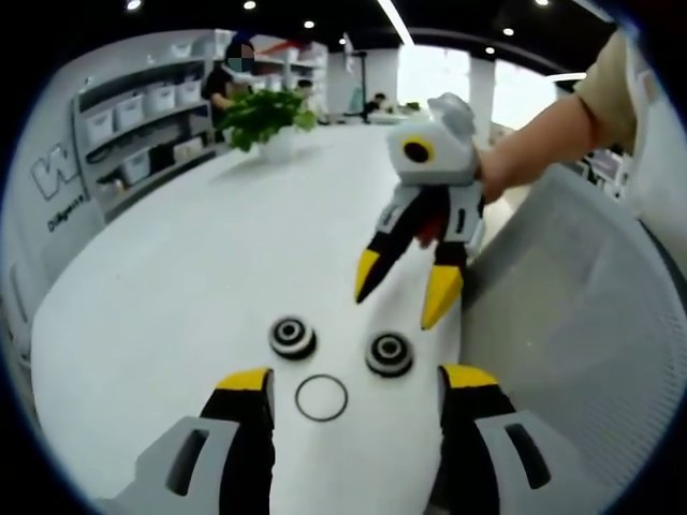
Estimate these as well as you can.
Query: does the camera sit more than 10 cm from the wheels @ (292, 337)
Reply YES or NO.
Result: YES
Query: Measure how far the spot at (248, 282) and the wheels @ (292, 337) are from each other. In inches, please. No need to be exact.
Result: 5 in
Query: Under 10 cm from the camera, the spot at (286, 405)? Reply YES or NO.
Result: NO
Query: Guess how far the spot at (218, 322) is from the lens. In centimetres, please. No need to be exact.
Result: The depth is 23 cm.
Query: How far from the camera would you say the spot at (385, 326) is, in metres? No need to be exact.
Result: I'd say 0.22 m.
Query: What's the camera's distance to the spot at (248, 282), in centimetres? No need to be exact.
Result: The camera is 28 cm from the spot at (248, 282).
